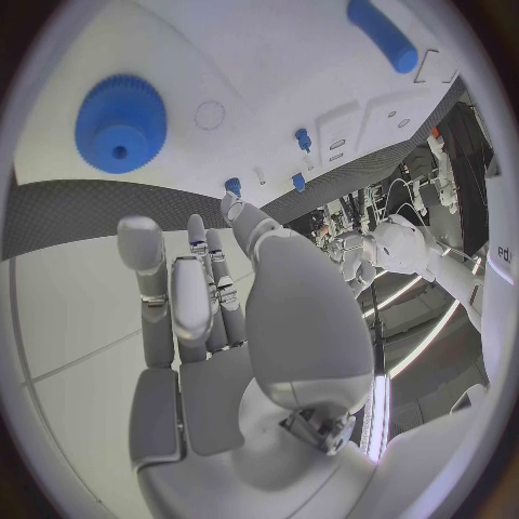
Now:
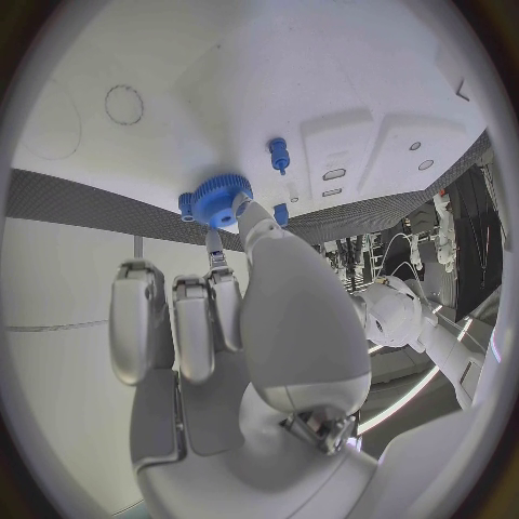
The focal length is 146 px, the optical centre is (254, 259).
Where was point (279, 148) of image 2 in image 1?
[303, 135]
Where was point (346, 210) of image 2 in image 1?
[347, 168]
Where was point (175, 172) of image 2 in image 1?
[229, 162]
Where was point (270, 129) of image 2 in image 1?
[297, 124]
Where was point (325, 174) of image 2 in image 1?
[331, 145]
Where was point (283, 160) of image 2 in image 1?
[307, 143]
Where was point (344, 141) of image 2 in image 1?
[343, 123]
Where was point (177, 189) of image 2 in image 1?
[224, 176]
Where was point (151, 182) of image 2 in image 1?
[208, 173]
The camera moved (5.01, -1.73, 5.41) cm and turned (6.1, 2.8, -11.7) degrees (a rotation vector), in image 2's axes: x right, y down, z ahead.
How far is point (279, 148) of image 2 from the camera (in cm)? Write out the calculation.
Match in image 1: (303, 135)
Lens distortion: too large to triangulate
Depth ~ 9.6 cm
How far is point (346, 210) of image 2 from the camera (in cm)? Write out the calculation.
Match in image 1: (347, 168)
Lens distortion: too large to triangulate
Depth ~ 25.4 cm
